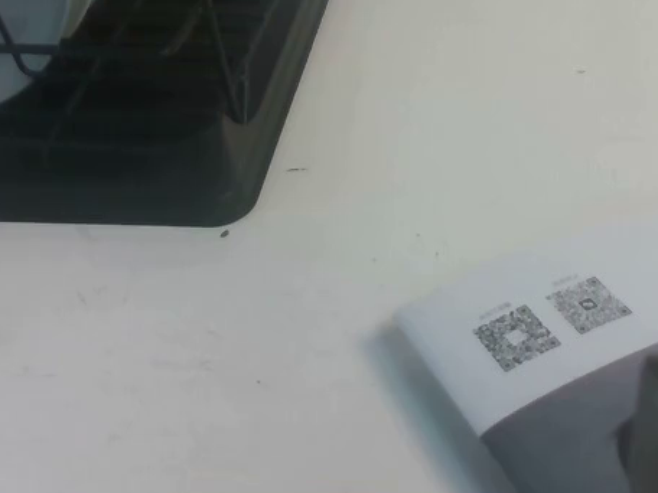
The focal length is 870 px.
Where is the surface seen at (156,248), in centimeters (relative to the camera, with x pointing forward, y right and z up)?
(33.8, -6.6, -0.1)

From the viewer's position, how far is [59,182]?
1.131 ft

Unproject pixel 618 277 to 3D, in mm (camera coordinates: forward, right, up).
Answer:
(283, 95, -10)

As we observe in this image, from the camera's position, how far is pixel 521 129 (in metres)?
0.365

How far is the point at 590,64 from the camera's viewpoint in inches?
15.53

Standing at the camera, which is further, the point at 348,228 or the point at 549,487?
the point at 348,228

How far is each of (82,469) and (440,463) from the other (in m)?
0.107

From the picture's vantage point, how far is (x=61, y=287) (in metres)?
0.328

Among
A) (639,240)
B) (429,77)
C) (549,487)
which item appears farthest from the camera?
(429,77)

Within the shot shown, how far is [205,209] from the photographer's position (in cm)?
34.1

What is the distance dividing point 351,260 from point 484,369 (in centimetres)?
7.8

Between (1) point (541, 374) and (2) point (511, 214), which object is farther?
(2) point (511, 214)

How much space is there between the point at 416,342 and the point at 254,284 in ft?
0.230

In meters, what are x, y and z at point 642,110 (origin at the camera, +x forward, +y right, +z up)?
(0.363, 0.132, 0.057)

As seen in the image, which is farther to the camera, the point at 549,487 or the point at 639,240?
the point at 639,240

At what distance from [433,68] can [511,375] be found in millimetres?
197

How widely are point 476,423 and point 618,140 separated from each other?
0.159m

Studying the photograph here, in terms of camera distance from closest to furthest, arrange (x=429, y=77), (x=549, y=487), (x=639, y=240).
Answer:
(x=549, y=487) < (x=639, y=240) < (x=429, y=77)

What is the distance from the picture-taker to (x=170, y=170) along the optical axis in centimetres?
33.2

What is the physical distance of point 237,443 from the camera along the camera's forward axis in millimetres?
265

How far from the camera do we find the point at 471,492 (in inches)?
9.53

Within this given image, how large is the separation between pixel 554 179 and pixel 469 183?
0.033 meters

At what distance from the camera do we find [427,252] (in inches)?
12.41
